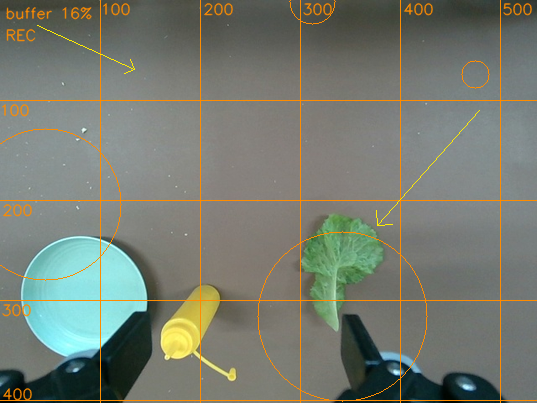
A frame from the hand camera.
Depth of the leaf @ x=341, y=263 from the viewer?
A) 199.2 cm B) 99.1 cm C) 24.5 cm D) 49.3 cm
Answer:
D) 49.3 cm
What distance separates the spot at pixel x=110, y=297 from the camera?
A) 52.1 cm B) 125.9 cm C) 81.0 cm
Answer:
A) 52.1 cm
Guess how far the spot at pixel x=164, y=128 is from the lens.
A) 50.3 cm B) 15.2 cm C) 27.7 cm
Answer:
A) 50.3 cm
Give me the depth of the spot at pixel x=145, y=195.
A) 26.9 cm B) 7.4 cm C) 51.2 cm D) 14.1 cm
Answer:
C) 51.2 cm
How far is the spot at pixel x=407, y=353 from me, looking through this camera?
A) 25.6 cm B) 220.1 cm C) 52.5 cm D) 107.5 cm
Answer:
C) 52.5 cm
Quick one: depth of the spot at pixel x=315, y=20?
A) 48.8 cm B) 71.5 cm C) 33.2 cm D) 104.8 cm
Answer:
A) 48.8 cm
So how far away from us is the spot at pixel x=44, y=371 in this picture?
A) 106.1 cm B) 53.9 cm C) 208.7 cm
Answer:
B) 53.9 cm
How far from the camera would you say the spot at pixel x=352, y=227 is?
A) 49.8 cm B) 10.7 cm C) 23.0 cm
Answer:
A) 49.8 cm
